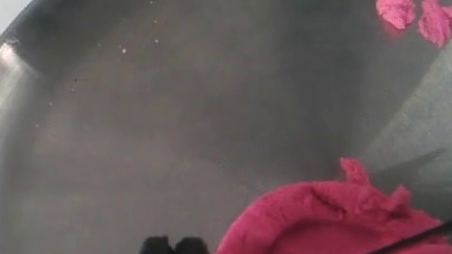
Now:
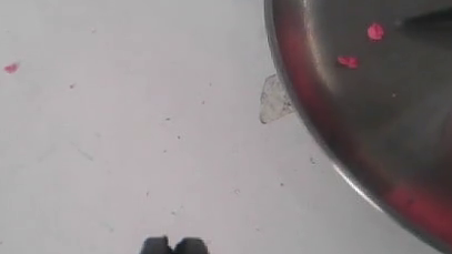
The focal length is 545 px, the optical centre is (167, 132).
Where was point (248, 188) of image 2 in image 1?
out of view
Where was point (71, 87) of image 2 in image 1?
out of view
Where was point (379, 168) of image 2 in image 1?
out of view
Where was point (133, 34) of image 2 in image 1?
out of view
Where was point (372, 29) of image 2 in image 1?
out of view
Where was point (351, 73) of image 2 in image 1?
out of view
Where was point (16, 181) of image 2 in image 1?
out of view
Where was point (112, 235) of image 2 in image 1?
out of view
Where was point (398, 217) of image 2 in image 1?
out of view
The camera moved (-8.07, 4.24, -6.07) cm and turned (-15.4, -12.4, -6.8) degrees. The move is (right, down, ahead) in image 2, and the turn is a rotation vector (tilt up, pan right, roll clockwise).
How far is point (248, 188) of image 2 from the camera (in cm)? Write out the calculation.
Match in image 1: out of view, so can't triangulate
Depth by eye: about 23.8 cm
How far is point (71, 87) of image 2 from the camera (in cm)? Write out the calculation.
Match in image 1: out of view, so can't triangulate
Depth by eye: about 27.7 cm
